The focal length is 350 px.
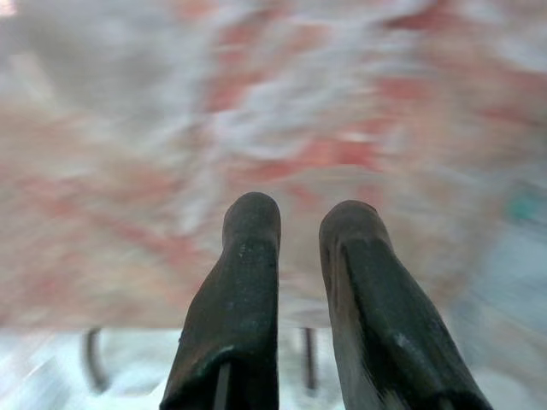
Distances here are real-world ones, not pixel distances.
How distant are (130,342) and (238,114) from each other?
2.442 feet

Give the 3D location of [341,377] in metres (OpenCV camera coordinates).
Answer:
(0.014, 0.036, 0.073)

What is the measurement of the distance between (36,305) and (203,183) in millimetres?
393

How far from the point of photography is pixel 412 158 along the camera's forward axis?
1.073ft

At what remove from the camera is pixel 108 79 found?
0.266 metres

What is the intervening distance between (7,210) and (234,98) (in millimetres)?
292

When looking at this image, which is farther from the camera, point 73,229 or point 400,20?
point 73,229

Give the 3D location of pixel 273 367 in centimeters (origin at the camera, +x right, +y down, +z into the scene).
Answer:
(0.0, 2.8, 6.0)

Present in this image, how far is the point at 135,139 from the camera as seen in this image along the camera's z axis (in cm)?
30.7

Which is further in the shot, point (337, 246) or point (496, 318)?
point (496, 318)

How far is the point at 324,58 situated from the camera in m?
0.257

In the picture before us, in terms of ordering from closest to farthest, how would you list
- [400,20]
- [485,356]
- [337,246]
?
[337,246] → [400,20] → [485,356]

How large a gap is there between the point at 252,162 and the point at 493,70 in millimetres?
212

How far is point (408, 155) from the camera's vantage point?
32.4 cm

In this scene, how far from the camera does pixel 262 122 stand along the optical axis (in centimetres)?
29.6

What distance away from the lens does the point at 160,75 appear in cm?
26.4

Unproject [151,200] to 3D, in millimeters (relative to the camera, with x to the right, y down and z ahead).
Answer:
(-132, -7, 365)

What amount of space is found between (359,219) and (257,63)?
209 millimetres

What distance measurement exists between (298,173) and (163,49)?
0.159 metres

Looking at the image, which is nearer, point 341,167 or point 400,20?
point 400,20

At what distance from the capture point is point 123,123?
295mm

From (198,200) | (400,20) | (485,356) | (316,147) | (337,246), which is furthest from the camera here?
(485,356)

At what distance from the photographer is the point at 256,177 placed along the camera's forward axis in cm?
34.1
